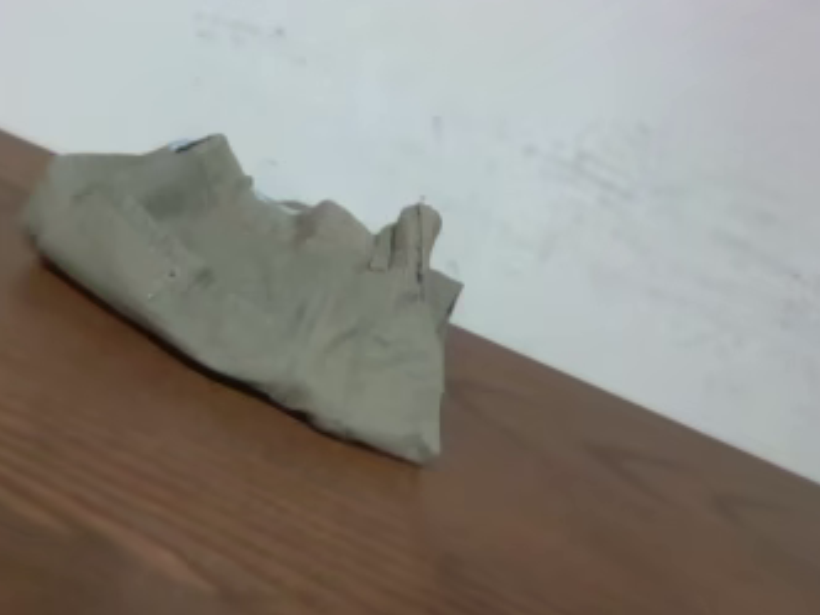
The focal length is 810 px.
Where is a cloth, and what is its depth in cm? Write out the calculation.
Location: (305, 302)
Edge pixels: (31, 202), (440, 340)
Size in the image = √((440 − 31)² + (340 − 202)²) = 432 px
True size ≈ 24.9 cm
Distance = focal length × true size ÷ size in the image = 810 × 24.9 ÷ 432 = 46.7 cm
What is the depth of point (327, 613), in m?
0.340
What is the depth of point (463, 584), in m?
0.387
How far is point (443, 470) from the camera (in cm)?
46.2
